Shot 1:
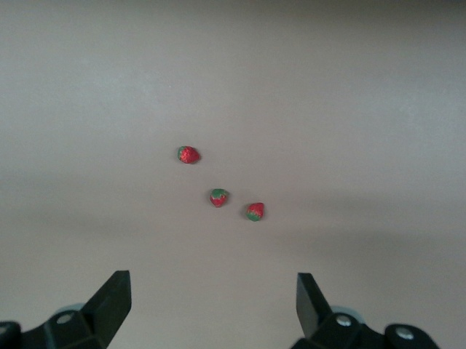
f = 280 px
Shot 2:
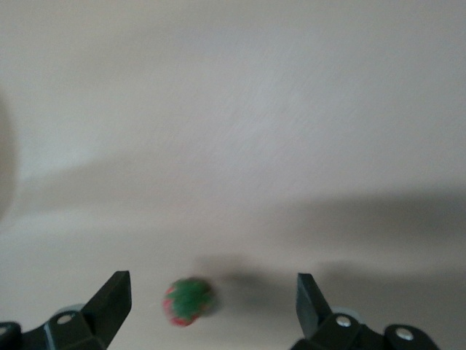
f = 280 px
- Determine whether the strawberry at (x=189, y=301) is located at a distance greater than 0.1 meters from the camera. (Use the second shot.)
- Yes.
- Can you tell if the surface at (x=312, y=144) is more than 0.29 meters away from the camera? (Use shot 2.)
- No.
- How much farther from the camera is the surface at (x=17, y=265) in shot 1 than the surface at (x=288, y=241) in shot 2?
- 0.399 meters.
